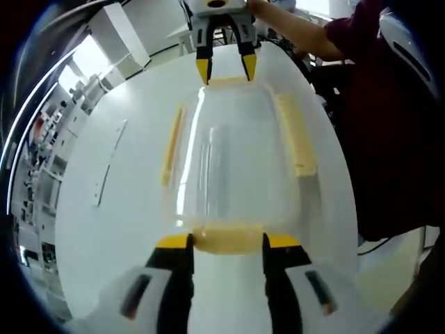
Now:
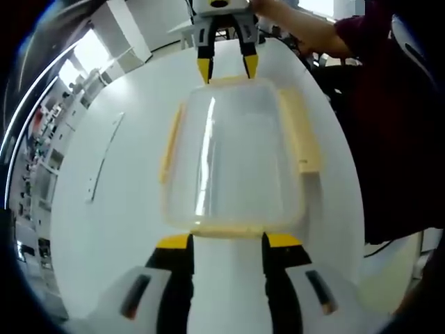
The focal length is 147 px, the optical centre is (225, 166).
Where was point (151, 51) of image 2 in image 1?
[150, 56]
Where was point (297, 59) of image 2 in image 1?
[291, 62]
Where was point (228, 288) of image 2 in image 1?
[230, 284]
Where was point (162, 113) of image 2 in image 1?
[164, 120]
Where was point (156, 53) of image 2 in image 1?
[154, 57]
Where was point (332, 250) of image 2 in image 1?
[328, 247]
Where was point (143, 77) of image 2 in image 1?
[144, 84]
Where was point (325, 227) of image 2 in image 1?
[320, 225]
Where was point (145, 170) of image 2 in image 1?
[150, 176]
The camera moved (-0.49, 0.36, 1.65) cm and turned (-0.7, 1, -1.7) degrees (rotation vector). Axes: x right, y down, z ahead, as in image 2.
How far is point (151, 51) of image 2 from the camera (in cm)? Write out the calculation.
In image 1: (150, 56)
Lens distortion: too large to triangulate
Estimated depth ≈ 310.0 cm
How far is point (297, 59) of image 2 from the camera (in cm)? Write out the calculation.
In image 1: (291, 62)
Lens distortion: too large to triangulate
Estimated depth ≈ 34.1 cm
